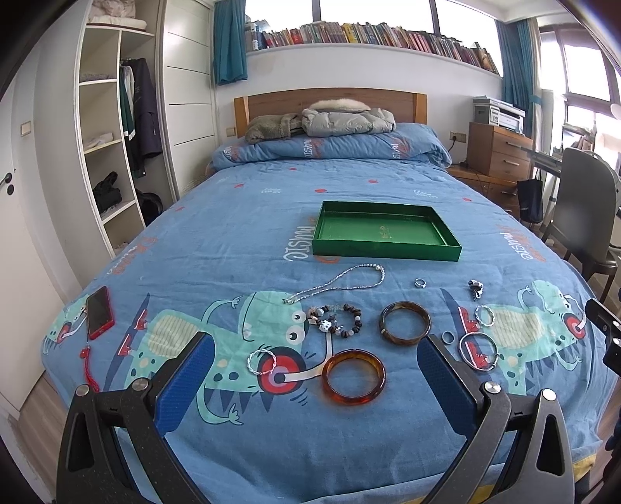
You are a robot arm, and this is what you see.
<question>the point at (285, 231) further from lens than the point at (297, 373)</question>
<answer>Yes.</answer>
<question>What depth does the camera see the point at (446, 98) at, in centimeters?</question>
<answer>143.8</answer>
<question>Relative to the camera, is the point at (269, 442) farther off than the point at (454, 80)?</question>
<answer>No.</answer>
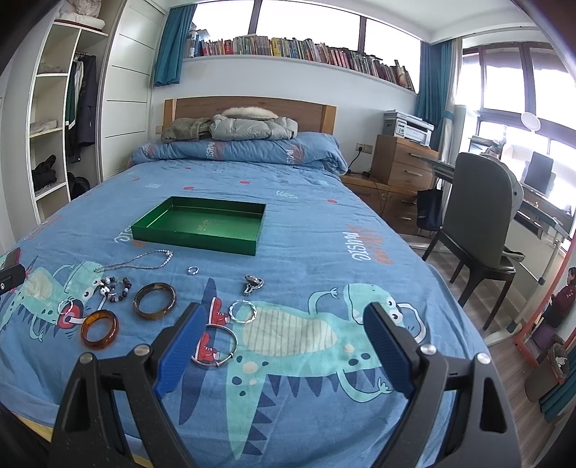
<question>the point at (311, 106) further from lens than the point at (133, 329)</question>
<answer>Yes.</answer>
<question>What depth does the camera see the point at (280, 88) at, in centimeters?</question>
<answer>159.5</answer>
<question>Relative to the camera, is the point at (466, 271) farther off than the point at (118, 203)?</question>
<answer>Yes.</answer>
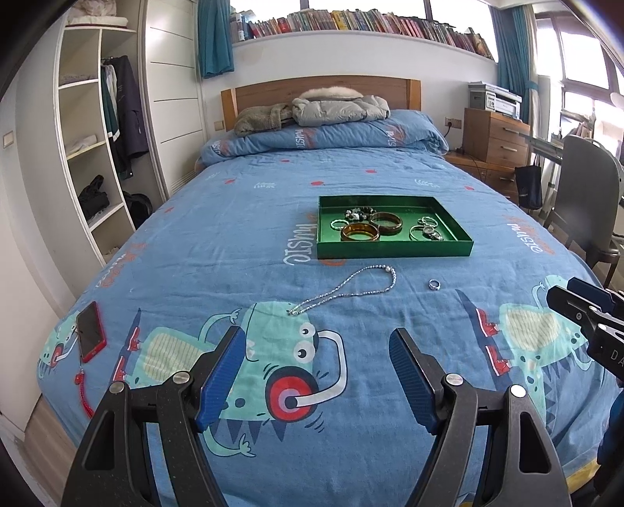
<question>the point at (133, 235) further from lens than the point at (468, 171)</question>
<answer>No.</answer>
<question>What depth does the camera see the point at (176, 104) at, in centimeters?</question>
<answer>119.7</answer>
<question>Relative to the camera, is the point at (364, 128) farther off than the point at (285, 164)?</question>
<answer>Yes.</answer>
